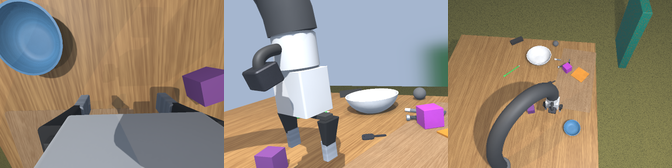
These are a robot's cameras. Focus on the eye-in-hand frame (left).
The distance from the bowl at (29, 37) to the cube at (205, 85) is 0.260m.
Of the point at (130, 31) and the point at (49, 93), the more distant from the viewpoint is the point at (49, 93).
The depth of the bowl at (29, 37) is 0.163m.
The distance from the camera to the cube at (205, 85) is 0.149m.
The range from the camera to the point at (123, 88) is 0.192m.
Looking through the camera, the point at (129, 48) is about 0.172m away.
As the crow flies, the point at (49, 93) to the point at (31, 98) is 0.036m.
